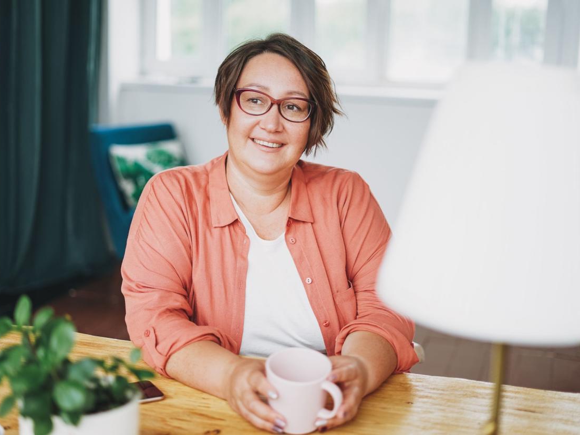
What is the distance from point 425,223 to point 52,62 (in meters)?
3.42

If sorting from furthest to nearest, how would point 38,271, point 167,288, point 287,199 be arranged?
point 38,271 > point 287,199 > point 167,288

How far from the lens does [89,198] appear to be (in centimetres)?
398

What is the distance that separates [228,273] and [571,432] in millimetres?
732

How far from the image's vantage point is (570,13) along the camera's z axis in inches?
147

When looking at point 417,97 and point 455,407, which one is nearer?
point 455,407

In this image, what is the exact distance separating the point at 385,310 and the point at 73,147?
9.59 feet

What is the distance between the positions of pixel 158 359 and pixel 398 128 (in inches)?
114

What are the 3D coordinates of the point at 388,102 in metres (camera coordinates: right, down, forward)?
(0.55, -0.65, 3.83)

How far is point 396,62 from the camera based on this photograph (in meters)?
4.13

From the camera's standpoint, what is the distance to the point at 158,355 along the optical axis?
1.18 meters

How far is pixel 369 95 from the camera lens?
3867mm

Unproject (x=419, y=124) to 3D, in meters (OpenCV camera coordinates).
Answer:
(0.72, -0.52, 3.81)

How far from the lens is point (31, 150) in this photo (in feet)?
11.6

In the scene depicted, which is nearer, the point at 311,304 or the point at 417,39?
the point at 311,304

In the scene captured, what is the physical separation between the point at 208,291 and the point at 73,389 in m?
0.71

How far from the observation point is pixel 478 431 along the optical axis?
0.99 m

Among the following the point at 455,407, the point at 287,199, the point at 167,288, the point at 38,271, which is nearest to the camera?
the point at 455,407

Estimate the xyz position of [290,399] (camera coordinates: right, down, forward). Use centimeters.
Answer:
(0, 25, 93)

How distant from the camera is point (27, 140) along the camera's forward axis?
352 cm

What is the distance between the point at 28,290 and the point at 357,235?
263 cm

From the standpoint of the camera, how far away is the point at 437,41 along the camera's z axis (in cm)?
404
